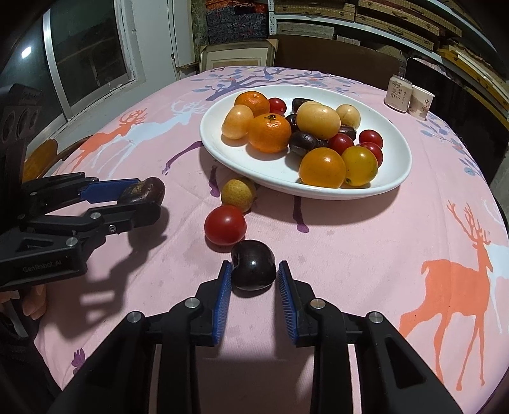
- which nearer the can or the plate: the plate
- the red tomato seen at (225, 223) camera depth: 5 inches
